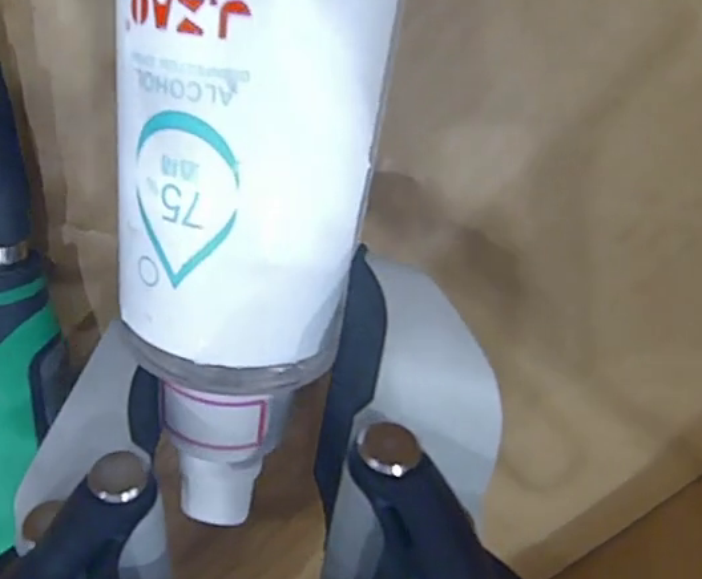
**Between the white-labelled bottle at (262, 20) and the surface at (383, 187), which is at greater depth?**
The surface at (383, 187)

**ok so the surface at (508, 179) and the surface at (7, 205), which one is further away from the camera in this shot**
The surface at (508, 179)

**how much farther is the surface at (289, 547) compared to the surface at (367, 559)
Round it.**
About 8 cm

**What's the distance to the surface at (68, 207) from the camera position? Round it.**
About 12 cm

